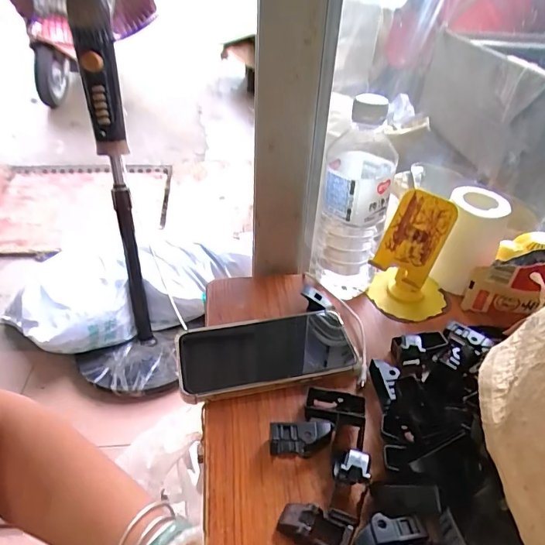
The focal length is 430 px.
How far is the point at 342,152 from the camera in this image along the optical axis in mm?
448

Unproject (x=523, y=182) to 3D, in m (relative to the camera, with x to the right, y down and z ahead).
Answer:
(0.725, -0.260, 1.250)

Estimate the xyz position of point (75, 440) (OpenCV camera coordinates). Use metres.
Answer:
(-0.131, 0.112, 0.288)

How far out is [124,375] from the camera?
1083 millimetres

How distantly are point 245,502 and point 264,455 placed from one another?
0.127 ft

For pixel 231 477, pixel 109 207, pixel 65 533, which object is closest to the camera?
pixel 65 533

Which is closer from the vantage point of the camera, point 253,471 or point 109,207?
point 253,471

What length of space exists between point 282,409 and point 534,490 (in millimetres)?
210

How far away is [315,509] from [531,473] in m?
0.144

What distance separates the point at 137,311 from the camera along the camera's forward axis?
3.858ft

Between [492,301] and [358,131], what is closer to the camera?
[358,131]

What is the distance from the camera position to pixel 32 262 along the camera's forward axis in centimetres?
148.9

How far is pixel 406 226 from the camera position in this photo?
1.475 ft

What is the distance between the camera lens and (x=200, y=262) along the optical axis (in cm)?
122.2

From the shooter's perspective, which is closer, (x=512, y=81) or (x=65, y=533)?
(x=65, y=533)

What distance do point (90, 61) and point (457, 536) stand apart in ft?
3.326

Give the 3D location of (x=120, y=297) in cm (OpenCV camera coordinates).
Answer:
(-39.0, 6.4, 111.0)

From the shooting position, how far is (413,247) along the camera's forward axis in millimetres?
446

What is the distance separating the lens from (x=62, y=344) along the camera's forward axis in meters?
1.033

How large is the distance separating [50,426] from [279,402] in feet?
0.605

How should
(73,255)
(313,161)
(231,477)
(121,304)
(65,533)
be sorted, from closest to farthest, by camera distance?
1. (65,533)
2. (231,477)
3. (313,161)
4. (121,304)
5. (73,255)

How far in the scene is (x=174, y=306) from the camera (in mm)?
1162

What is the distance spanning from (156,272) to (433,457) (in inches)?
39.11
